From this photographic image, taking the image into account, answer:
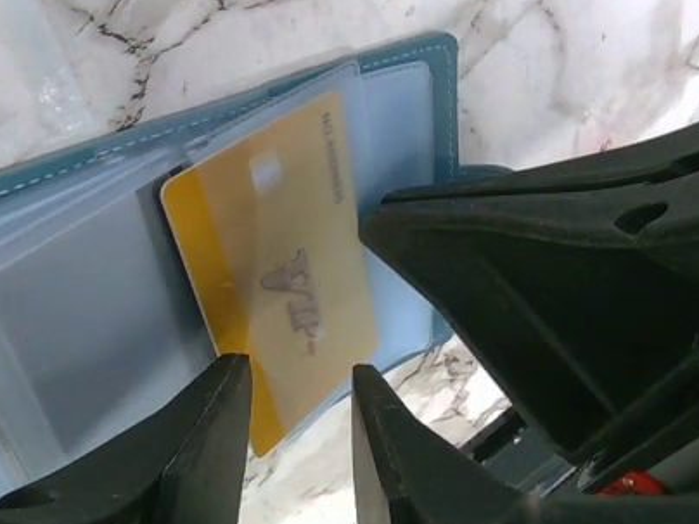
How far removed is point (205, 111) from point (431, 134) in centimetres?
6.8

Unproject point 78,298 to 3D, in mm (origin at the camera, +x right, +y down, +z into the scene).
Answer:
(-56, 7, 136)

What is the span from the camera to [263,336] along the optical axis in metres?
0.17

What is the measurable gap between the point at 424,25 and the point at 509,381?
3.71 inches

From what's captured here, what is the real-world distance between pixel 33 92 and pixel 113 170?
0.02 meters

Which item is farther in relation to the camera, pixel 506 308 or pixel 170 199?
pixel 506 308

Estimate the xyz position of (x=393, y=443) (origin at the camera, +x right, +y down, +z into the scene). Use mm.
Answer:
(6, 26, 95)

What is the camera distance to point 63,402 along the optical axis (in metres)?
0.14

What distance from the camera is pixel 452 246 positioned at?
0.536ft

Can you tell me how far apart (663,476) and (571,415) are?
0.03m

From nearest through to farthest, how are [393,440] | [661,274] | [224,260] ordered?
[393,440] → [661,274] → [224,260]

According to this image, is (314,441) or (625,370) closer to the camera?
(625,370)

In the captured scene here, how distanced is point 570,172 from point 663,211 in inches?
1.29

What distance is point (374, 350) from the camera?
0.21 meters

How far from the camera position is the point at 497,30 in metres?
0.20

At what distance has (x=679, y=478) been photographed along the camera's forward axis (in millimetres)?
132

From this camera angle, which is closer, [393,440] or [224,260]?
[393,440]

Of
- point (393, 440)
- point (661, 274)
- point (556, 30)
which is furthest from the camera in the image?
point (556, 30)

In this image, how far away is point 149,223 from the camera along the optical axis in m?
0.14

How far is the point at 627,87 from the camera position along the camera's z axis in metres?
0.25

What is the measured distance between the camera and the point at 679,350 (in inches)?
5.18

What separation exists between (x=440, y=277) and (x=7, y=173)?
10.1 centimetres

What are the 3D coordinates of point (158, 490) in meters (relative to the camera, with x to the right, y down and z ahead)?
(-0.022, 0.027, 0.077)
